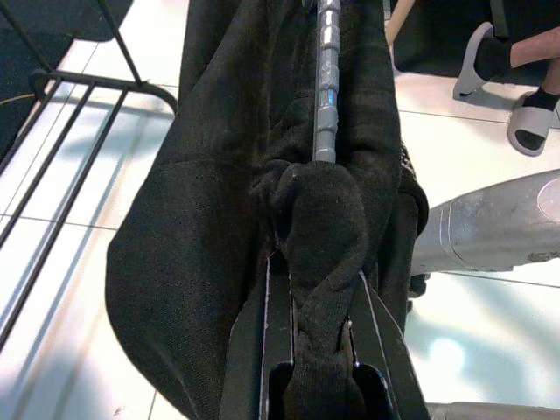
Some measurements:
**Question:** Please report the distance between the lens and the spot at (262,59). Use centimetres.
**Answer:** 16.1 cm, roughly.

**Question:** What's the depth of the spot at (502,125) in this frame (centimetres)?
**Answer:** I'd say 120.9 cm.

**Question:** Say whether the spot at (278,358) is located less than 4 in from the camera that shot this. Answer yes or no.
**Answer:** yes

